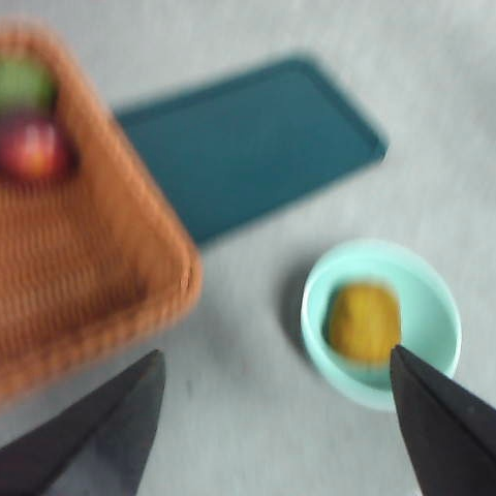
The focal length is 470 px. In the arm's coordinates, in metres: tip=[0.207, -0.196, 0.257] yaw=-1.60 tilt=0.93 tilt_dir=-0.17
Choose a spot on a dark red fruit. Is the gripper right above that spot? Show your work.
Dark red fruit: pixel (27, 147)
Where the gripper would land: (215, 475)
Offset right in the image ≈ -0.153 m
Offset up in the image ≈ 0.199 m
Image right, in the arm's axes = (cos(yaw), sin(yaw)) = (cos(-1.60), sin(-1.60)) = (-0.029, -1.000)
Image up, in the arm's axes = (-sin(yaw), cos(yaw)) = (1.000, -0.029)
Move = offset right · image right + offset up · image up = -0.153 · (-0.029, -1.000) + 0.199 · (1.000, -0.029) = (0.203, 0.147) m
Goal = tip + move = (0.207, -0.196) + (0.203, 0.147) = (0.410, -0.049) m
Length of the move = √(0.203² + 0.147²) = 0.251 m
Lined up (within 0.02 m)? 0.251 ≥ 0.02, so no
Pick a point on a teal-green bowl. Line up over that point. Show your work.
Teal-green bowl: pixel (431, 335)
Where the gripper would land: (215, 475)
Offset right in the image ≈ 0.158 m
Offset up in the image ≈ 0.099 m
Image right, in the arm's axes = (cos(yaw), sin(yaw)) = (cos(-1.60), sin(-1.60)) = (-0.029, -1.000)
Image up, in the arm's axes = (-sin(yaw), cos(yaw)) = (1.000, -0.029)
Move = offset right · image right + offset up · image up = 0.158 · (-0.029, -1.000) + 0.099 · (1.000, -0.029) = (0.094, -0.161) m
Goal = tip + move = (0.207, -0.196) + (0.094, -0.161) = (0.301, -0.357) m
Length of the move = √(0.094² + (-0.161)²) = 0.186 m
Lined up already (within 0.02 m)? 0.186 ≥ 0.02, so no
